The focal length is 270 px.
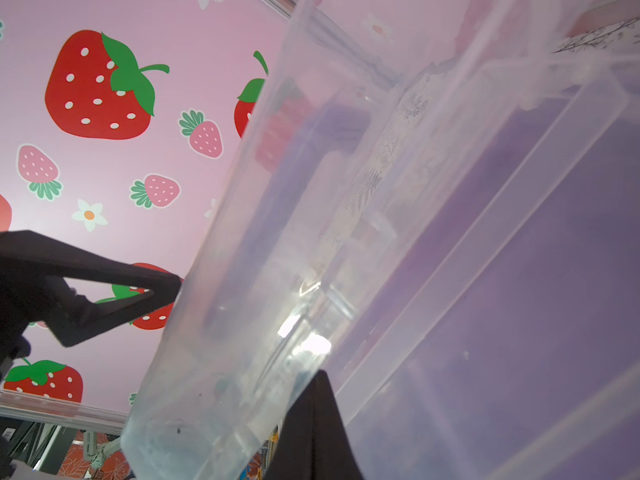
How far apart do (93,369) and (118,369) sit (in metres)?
0.057

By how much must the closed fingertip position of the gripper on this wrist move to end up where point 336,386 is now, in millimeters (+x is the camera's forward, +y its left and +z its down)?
(209, -21, 104)

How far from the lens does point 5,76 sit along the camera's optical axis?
0.453m

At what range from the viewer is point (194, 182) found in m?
0.578

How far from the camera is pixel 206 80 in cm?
52.3

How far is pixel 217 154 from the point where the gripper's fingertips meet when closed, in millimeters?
568

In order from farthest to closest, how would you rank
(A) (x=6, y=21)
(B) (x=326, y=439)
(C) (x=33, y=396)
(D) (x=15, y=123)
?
(C) (x=33, y=396) > (D) (x=15, y=123) > (A) (x=6, y=21) > (B) (x=326, y=439)

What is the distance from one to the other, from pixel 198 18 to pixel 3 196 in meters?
0.502

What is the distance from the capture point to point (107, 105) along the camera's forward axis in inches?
19.69

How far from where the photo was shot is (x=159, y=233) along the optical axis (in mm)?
595

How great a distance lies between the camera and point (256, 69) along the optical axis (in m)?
0.537

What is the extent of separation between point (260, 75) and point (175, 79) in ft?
0.539

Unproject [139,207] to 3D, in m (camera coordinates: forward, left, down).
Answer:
(0.569, 0.391, -0.066)

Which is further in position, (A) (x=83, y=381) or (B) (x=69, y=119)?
(A) (x=83, y=381)

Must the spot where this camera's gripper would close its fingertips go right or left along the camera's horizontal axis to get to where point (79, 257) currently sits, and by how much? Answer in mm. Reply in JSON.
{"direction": "left", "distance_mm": 119}

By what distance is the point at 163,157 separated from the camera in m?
0.550

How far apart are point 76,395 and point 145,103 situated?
0.709m

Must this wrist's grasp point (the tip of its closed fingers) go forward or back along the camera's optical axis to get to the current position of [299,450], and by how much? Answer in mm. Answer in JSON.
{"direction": "back", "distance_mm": 33}

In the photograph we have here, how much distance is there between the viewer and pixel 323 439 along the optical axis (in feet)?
0.214

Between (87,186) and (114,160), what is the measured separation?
0.076m

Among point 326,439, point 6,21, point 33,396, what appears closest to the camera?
point 326,439

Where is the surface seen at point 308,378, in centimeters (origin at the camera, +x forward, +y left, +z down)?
(19.0, 0.8, 9.0)

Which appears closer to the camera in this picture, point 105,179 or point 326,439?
point 326,439

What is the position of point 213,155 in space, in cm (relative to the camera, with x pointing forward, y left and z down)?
(57.0, 23.0, -17.0)

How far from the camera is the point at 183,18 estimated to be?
0.483 meters

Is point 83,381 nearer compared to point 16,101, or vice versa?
point 16,101

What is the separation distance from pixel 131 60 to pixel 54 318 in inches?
21.11
